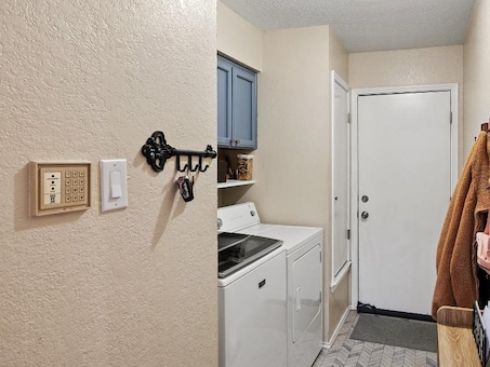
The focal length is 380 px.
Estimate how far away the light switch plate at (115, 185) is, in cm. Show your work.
Edges: (113, 159), (114, 210)
Real size ≈ 12.7 cm
Size in the image = √((114 - 113)² + (210 - 159)²) = 51 px
Depth = focal length × real size / size in the image = 380 × 12.7 / 51 = 94.6 cm
